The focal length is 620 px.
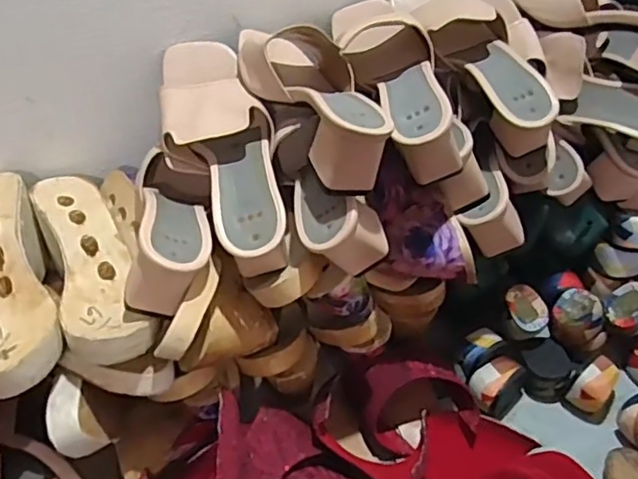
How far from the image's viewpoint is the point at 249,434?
57.6 cm

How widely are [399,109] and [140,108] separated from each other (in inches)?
10.62

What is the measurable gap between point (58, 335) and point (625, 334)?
0.584 m

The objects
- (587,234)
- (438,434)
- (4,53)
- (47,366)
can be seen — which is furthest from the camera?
(587,234)

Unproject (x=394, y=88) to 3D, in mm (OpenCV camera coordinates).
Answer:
(69, -139, 558)

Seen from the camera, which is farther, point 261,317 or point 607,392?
point 607,392

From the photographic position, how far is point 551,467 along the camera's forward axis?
55.8cm

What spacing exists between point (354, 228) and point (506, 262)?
0.270 meters

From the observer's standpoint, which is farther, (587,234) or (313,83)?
(587,234)

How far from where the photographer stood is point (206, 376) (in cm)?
57.2

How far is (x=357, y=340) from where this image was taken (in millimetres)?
628

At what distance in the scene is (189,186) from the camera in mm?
609

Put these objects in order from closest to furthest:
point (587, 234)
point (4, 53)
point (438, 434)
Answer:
point (4, 53) → point (438, 434) → point (587, 234)

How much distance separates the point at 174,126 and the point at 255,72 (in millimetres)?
88

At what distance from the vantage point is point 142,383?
526mm

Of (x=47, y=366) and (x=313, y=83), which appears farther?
(x=313, y=83)

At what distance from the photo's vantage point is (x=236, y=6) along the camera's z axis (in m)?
0.616

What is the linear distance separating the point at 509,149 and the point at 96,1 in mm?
419

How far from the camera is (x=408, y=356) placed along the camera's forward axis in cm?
70.3

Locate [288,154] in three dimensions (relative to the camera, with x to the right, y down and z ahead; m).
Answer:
(-0.031, -0.088, 0.637)

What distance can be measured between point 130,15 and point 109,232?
204 millimetres

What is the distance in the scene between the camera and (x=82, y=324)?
1.709 ft

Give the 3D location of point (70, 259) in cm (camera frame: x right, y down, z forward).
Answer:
(-22.4, 1.7, 57.2)
